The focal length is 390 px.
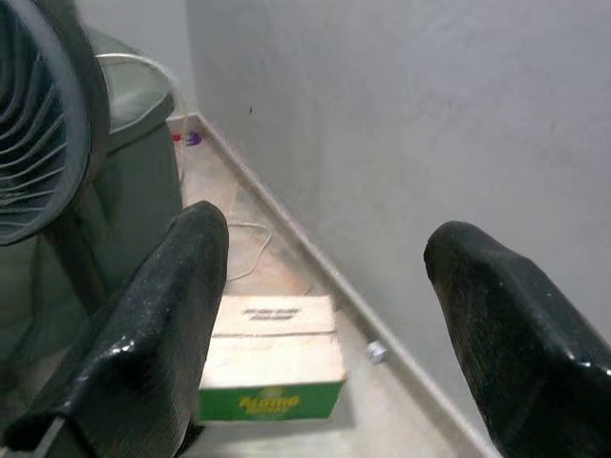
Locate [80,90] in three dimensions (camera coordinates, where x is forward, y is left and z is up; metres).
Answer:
(0.292, 0.171, 0.102)

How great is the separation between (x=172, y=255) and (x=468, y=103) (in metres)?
0.534

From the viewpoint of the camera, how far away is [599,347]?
5.6cm

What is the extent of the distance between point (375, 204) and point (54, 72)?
1.927 ft

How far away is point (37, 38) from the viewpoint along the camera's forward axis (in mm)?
266

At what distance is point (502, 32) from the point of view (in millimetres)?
446

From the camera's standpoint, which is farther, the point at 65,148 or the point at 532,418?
the point at 65,148

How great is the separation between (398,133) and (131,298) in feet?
2.074

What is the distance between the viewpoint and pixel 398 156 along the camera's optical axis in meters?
0.664

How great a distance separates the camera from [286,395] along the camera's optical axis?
72.2 centimetres

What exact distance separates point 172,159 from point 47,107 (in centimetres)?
46.7

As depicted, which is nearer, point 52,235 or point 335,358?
point 52,235

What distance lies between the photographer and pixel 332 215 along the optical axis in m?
0.916

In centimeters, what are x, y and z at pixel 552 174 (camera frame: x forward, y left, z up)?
(45.2, -29.0, 5.8)

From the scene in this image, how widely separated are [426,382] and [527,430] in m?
0.816

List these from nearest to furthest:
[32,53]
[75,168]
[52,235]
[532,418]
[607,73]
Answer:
[532,418], [32,53], [75,168], [607,73], [52,235]

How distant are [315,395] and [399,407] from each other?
0.727ft

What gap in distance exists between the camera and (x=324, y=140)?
850 millimetres

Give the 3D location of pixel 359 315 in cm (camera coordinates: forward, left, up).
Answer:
(92.7, -12.9, -22.1)

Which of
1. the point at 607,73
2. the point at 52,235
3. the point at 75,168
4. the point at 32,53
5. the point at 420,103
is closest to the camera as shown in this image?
the point at 32,53

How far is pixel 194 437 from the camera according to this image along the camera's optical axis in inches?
30.64

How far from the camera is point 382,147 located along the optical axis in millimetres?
691

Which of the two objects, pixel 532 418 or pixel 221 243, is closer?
pixel 532 418
